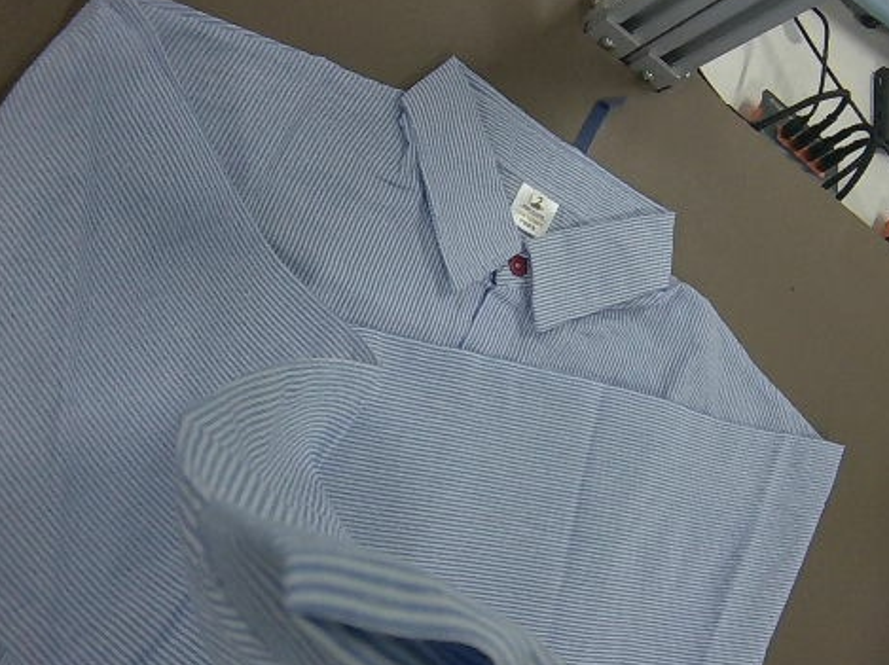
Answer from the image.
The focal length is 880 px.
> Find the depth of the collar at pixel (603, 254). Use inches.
20.3 in.
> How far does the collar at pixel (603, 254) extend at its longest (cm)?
15.8 cm.
